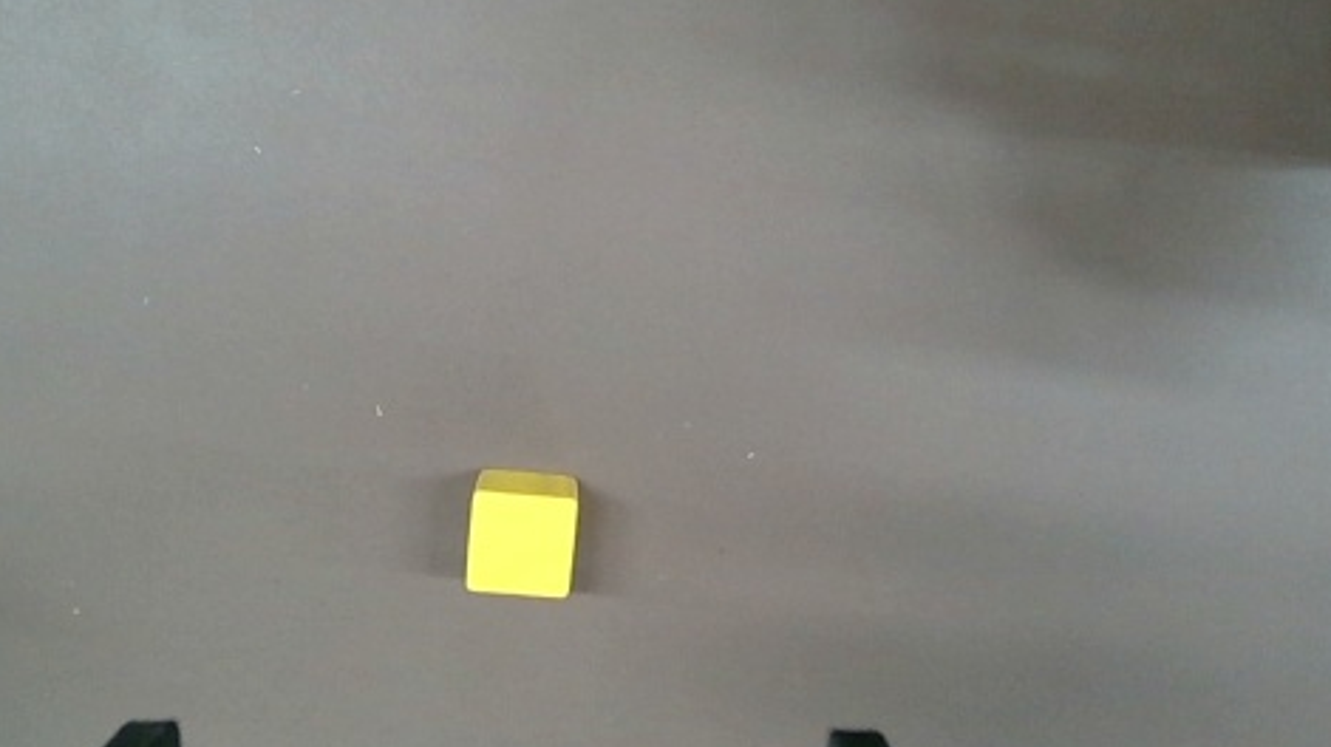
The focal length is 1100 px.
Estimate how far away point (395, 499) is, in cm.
56.7
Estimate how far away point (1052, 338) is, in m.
0.55
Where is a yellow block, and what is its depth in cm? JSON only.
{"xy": [528, 510], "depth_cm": 51.8}
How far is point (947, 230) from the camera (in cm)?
54.8
